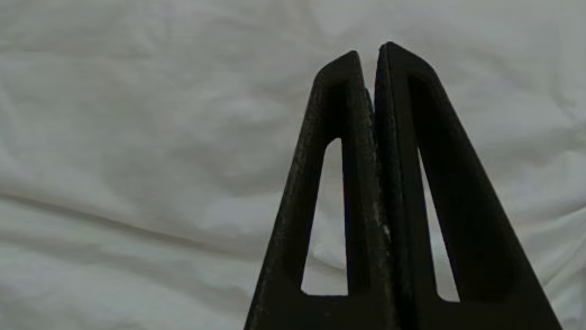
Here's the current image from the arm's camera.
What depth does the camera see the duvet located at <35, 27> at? The depth of the duvet located at <35, 27> is 19.6 inches.
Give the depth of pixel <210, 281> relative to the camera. By my estimate, pixel <210, 281> is 20.6 inches from the camera.
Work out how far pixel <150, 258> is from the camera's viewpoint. The distance between the camera and pixel <150, 258> comes out to 20.6 inches.
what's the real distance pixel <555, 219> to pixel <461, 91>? Pixel <461, 91> lies at a distance from pixel <555, 219> of about 3.9 inches.
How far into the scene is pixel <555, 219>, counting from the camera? Measured from the camera, pixel <555, 219> is 18.0 inches away.
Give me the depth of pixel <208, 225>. Looking through the camera, pixel <208, 225> is about 19.8 inches away.
